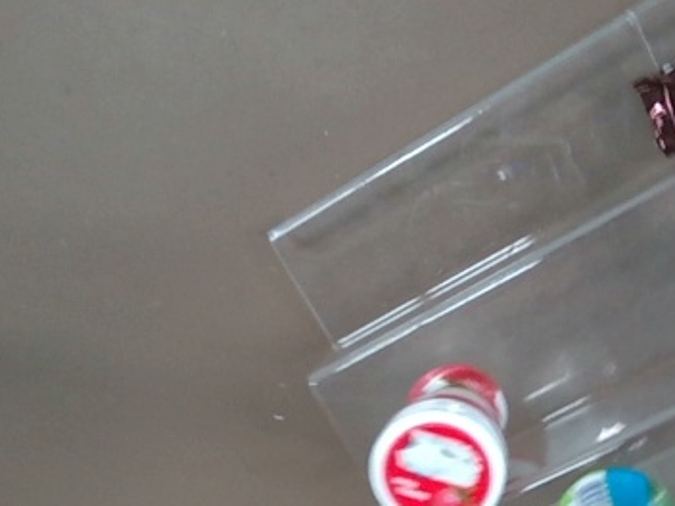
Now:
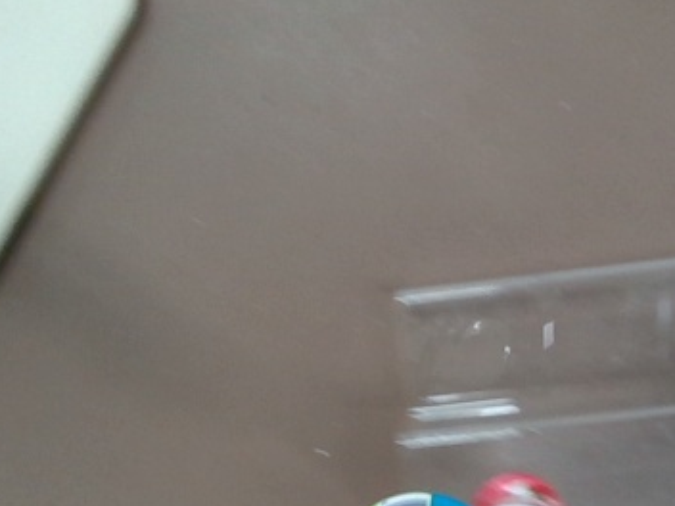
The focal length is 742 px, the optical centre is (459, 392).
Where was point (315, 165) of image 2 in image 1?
[139, 137]
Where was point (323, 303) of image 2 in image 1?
[211, 273]
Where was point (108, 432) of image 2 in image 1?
[82, 475]
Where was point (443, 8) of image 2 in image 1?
out of view
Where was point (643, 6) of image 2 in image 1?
out of view
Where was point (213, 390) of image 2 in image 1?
[153, 398]
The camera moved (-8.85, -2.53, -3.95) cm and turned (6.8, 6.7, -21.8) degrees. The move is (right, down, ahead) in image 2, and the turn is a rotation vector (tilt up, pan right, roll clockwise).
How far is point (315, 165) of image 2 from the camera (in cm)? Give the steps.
Match in image 1: (139, 137)
Lens distortion: small
Without the rotation = (139, 137) rotated by (-6.8, -6.7, 21.8) degrees = (154, 104)
Disparity in x = 154 − 315 = -161 px
Pixels from centre = 154 − 459 = -305 px
Depth = (focal length × move right − pixels from centre × move ahead) ÷ disparity = (742 × (-8.85) − (-305) × (-3.95)) ÷ (-161) = (-6566.7 − 1204.75) ÷ (-161) = -7771.45 ÷ (-161) = 48.3 cm
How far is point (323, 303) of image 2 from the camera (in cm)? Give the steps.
Match in image 1: (211, 273)
Lens distortion: small
Without the rotation = (211, 273) rotated by (-6.8, -6.7, 21.8) degrees = (166, 255)
Disparity in x = 166 − 323 = -157 px
Pixels from centre = 166 − 459 = -293 px
Depth = (focal length × move right − pixels from centre × move ahead) ÷ disparity = (742 × (-8.85) − (-293) × (-3.95)) ÷ (-157) = (-6566.7 − 1157.35) ÷ (-157) = -7724.05 ÷ (-157) = 49.2 cm
